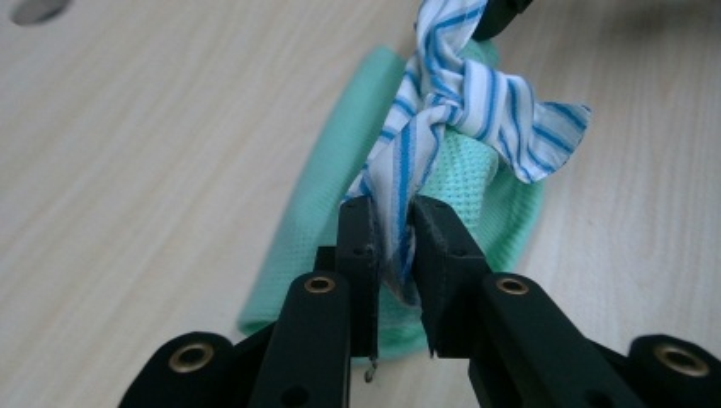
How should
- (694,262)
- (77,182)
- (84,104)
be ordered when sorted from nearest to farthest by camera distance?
(694,262) < (77,182) < (84,104)

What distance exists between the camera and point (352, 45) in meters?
0.247

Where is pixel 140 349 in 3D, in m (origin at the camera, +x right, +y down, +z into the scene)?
(-0.100, 0.066, 0.167)

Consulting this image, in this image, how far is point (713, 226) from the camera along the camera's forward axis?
0.563 ft

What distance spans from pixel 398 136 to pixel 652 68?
0.205 meters

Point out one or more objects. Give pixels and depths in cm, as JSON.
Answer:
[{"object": "strip", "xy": [466, 84], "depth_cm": 11.4}, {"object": "green cloth", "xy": [335, 160], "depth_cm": 19.9}]

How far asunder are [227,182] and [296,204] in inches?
1.75

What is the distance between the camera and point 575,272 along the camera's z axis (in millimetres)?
167

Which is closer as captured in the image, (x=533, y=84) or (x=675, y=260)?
(x=675, y=260)

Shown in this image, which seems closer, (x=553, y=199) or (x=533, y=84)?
(x=553, y=199)

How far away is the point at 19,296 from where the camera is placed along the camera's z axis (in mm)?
183

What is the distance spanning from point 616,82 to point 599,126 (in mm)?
37

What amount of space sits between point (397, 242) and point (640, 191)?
15.5 centimetres

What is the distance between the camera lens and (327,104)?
22.4cm

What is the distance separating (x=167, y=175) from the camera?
0.209 m

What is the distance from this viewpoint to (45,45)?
0.902 feet

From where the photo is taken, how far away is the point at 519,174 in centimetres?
13.0

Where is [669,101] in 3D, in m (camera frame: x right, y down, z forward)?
(0.173, -0.058, 0.206)
